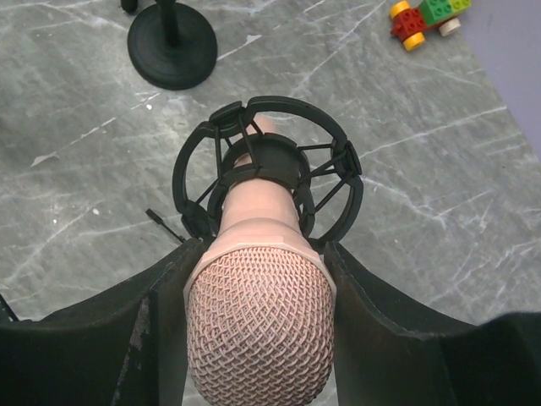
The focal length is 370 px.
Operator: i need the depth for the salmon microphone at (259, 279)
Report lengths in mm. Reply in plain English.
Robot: Approximately 100 millimeters.
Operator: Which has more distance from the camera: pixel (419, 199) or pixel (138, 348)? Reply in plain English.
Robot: Pixel (419, 199) is more distant.
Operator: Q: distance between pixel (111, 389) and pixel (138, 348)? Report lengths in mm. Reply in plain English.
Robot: They're about 10 millimeters apart.
